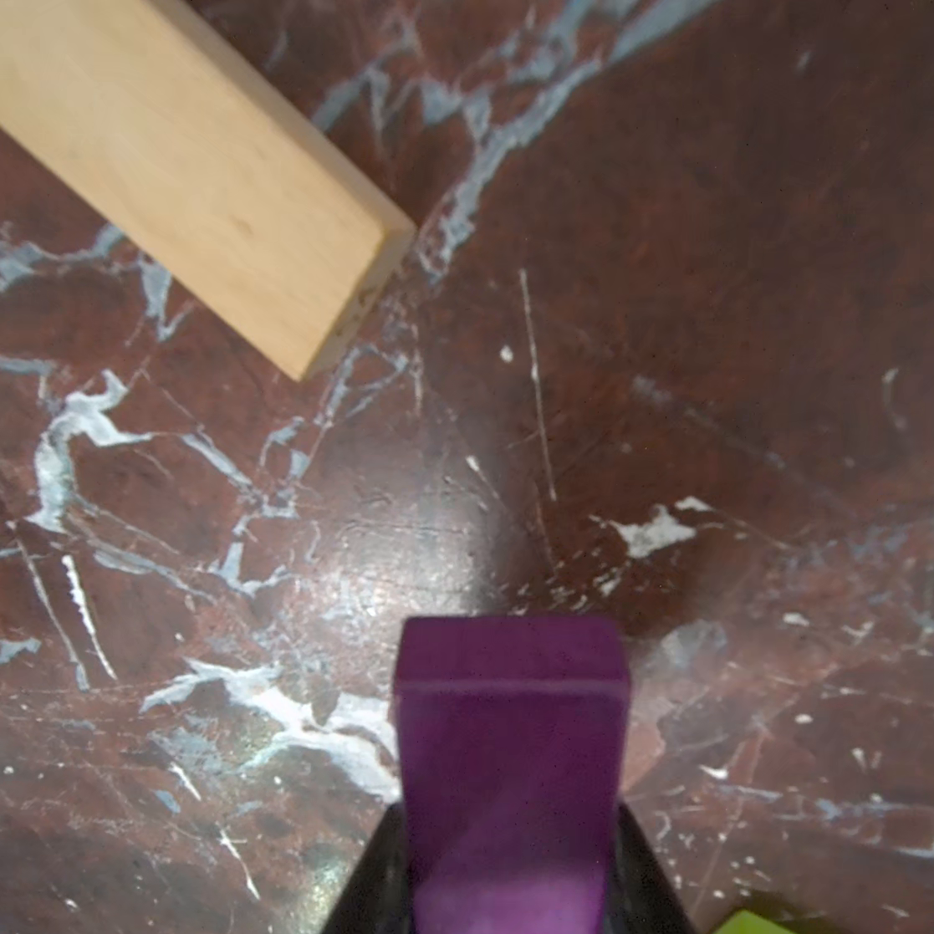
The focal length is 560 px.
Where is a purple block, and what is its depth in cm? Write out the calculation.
Position in the image: (507, 687)
Edge pixels: (405, 802), (615, 800)
Size in the image = sqrt((615 - 405)^2 + (802 - 800)^2) = 210 px
True size ≈ 2.7 cm
Distance from the camera = focal length * true size / size in the image = 560 * 2.7 / 210 = 7.2 cm
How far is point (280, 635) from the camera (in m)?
0.122
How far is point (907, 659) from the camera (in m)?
0.100
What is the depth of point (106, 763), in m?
0.151
